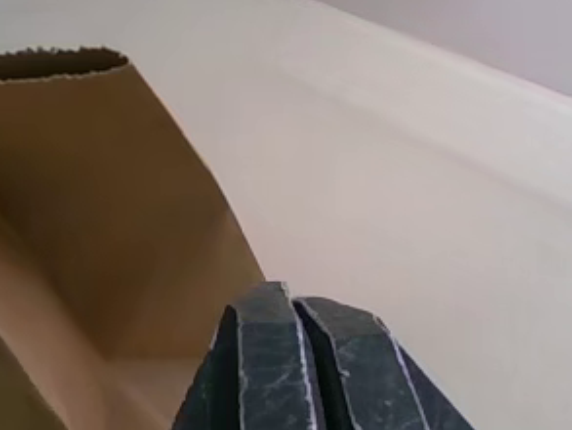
Looking at the spot at pixel [539, 149] and the spot at pixel [260, 384], the camera sits closer to the spot at pixel [260, 384].
The segment joining the spot at pixel [461, 147] and the spot at pixel [539, 149] has a length of 0.029 meters.
The distance between the lens and the spot at pixel [541, 92] is 0.319 meters.
Of the spot at pixel [461, 147] and the spot at pixel [223, 360], the one in front from the camera's view is the spot at pixel [223, 360].
Comparing the spot at pixel [358, 386] with the spot at pixel [418, 182], the nearer to the camera is the spot at pixel [358, 386].
